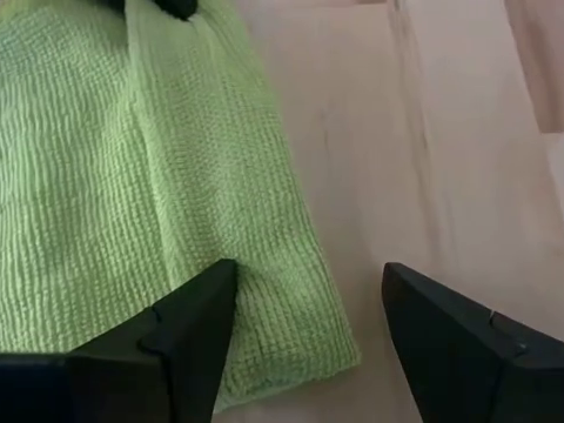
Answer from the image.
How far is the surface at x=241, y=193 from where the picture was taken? 10.5 centimeters
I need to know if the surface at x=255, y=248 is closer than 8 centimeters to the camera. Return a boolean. false
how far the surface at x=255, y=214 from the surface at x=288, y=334 3.2 centimeters
